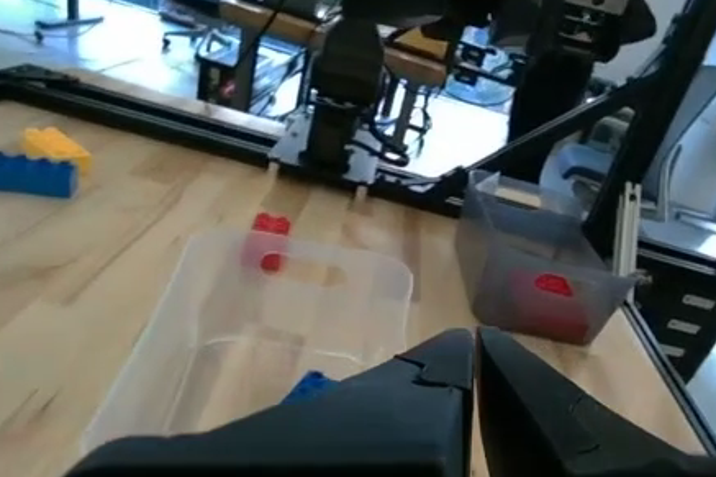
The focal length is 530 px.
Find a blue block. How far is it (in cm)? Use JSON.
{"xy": [23, 174], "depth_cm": 44.7}
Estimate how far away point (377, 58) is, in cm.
58.1
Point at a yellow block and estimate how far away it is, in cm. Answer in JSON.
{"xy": [46, 141], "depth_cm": 49.9}
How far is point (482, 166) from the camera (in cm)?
65.8
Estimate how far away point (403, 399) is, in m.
0.07
